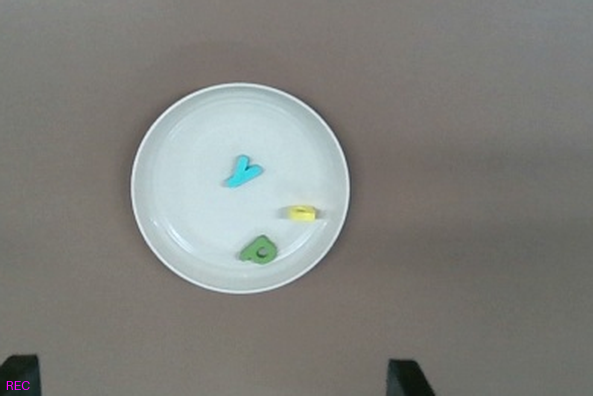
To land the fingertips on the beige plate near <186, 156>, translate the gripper 5.2 centimeters to the left, 1.7 centimeters up and 38.7 centimeters forward.
